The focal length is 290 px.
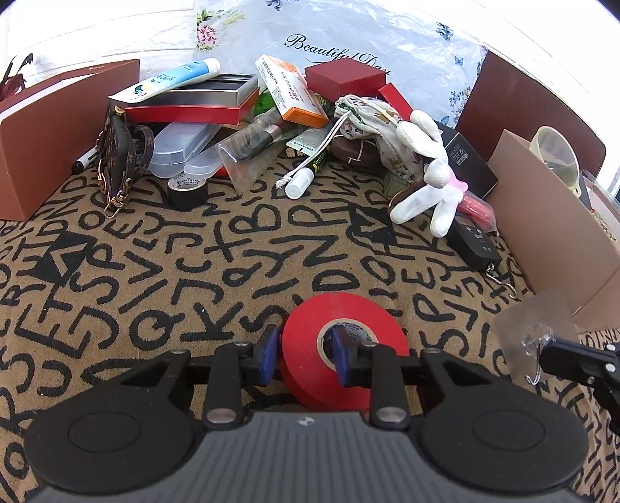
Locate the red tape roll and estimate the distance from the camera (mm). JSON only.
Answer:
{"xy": [303, 348], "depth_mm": 139}

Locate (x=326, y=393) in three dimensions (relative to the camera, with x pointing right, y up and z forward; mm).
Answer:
(10, -62, 125)

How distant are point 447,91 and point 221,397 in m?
0.53

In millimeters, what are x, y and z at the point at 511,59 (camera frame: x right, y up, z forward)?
(400, 395, 342)

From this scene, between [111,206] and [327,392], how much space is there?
0.23 m

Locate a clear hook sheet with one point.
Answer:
(537,329)

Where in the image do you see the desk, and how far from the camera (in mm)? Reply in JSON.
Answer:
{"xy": [233, 248], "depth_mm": 214}

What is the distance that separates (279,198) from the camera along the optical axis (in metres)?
0.27

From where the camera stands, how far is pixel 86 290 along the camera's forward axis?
0.511 feet

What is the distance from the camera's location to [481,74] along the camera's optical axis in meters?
0.35

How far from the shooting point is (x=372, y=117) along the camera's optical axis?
0.26 m

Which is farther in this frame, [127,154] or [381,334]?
[127,154]

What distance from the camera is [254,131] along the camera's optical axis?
0.27 m

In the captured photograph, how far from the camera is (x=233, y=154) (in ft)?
0.82

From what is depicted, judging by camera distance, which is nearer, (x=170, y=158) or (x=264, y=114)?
(x=170, y=158)

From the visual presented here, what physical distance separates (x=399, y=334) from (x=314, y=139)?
25.9 centimetres

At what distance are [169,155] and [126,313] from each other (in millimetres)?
141

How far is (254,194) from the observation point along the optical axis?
27.1 cm

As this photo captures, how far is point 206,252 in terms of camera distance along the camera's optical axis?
205 millimetres

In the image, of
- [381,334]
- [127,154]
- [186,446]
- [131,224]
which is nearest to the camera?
[186,446]
